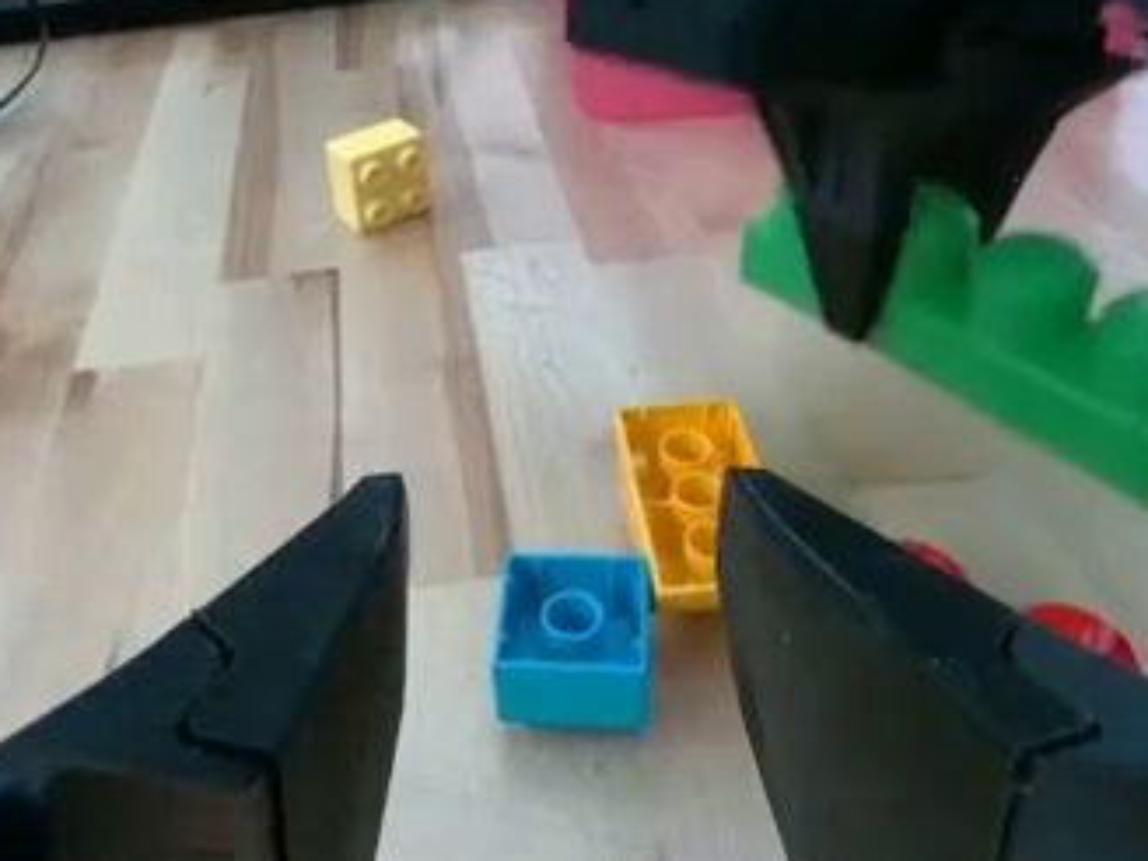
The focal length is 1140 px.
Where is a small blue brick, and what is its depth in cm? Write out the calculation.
Position in the image: (572, 656)
Edge pixels: (570, 554), (570, 726)
Span in the image = 726 − 554 = 172 px
Real span ≈ 3.6 cm
Distance = focal length × real span / span in the image = 1140 × 3.6 / 172 = 23.9 cm
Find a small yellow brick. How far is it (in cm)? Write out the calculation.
Position in the image: (376, 155)
Edge pixels: (333, 191), (426, 160)
Span in the image = √((426 − 333)² + (191 − 160)²) = 98 px
Real span ≈ 3.7 cm
Distance = focal length × real span / span in the image = 1140 × 3.7 / 98 = 43.0 cm
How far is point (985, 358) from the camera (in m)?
0.267
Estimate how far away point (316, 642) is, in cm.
7.1
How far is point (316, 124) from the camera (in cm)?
50.7
